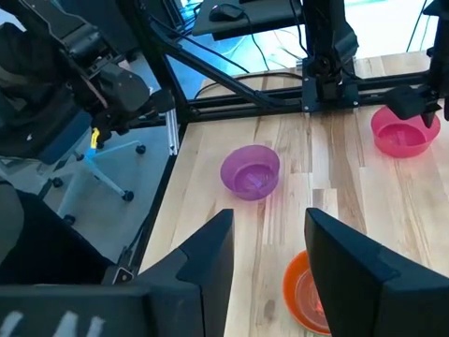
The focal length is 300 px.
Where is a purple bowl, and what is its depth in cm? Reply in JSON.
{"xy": [250, 169], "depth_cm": 64.8}
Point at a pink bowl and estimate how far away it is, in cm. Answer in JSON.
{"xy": [403, 137], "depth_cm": 60.7}
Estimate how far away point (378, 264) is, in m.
0.065
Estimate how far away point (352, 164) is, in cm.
59.8
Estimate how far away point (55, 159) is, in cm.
148.8
